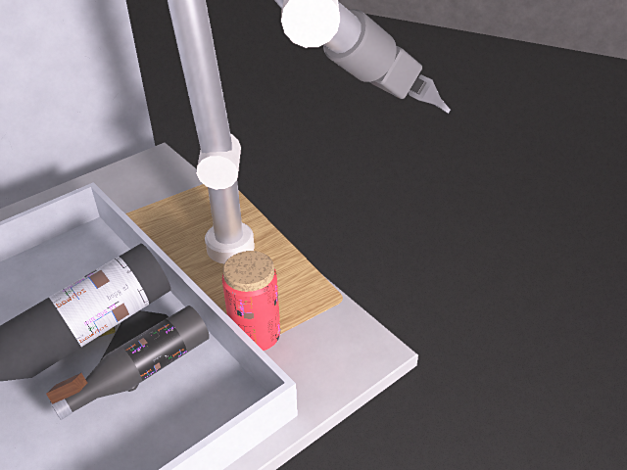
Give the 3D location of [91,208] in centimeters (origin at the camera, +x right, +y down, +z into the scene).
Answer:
(-42.0, -5.1, 123.7)

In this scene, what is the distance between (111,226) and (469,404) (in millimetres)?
1254

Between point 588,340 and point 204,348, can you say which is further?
point 588,340

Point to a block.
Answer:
(67, 388)

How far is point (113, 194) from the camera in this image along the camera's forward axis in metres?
1.32

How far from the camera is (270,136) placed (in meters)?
3.12

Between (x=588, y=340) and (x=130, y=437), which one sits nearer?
(x=130, y=437)

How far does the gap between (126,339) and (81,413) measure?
0.13 m

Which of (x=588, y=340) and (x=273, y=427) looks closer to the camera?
(x=273, y=427)

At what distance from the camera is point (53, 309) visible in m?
0.93

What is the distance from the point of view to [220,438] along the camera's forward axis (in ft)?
2.69

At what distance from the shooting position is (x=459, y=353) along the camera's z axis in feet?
6.97

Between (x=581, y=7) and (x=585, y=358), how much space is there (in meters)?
2.33

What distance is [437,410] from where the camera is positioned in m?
1.96

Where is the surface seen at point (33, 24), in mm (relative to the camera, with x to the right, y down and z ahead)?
(-527, -396, 1232)

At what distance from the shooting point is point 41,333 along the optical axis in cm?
91.7

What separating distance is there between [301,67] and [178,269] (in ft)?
9.19

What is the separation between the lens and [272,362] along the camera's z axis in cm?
90.1
